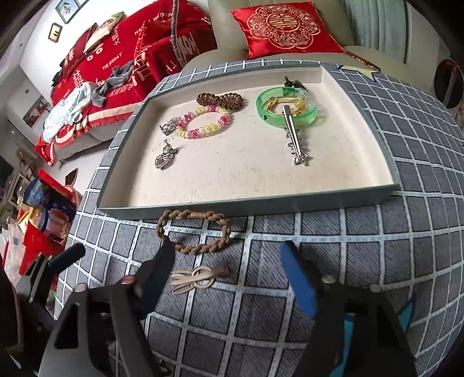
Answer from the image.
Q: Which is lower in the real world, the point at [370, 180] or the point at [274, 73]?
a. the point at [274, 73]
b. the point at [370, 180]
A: b
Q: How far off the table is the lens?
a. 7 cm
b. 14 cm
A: b
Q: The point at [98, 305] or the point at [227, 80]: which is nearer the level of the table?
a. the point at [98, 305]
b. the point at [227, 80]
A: b
